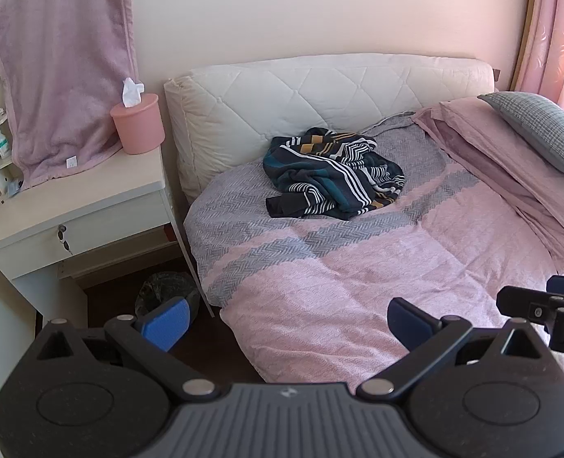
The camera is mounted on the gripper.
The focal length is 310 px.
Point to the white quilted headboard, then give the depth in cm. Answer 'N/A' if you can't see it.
(322, 101), 87.7 centimeters

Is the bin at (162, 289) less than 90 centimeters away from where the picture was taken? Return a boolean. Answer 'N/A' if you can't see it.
false

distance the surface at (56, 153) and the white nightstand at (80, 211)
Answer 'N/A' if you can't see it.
about 25.9 centimeters

